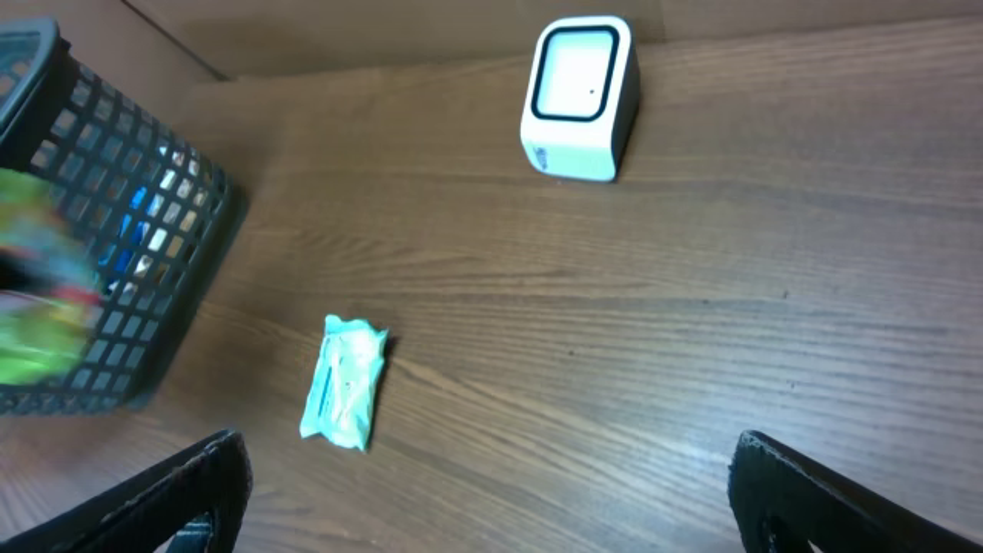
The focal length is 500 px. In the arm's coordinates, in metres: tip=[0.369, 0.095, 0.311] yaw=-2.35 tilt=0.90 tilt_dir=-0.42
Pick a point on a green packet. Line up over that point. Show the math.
Green packet: pixel (335, 420)
Going straight down, the gripper lands at: (667, 474)
Gap right in the picture: about -0.302 m
Gap up in the picture: about 0.050 m
Picture right, in the arm's axes = (cos(yaw), sin(yaw)) = (cos(-2.35), sin(-2.35)) = (-0.703, -0.711)
Picture up, in the arm's axes = (-sin(yaw), cos(yaw)) = (0.711, -0.703)
Move = gap right * picture right + gap up * picture up = -0.302 * (-0.703, -0.711) + 0.050 * (0.711, -0.703) = (0.248, 0.180) m
Target = tip + move = (0.369, 0.095) + (0.248, 0.180) = (0.617, 0.275) m
Distance to move = sqrt(0.248^2 + 0.180^2) = 0.306 m
Lined up already (within 0.02 m)? 0.306 >= 0.02, so no
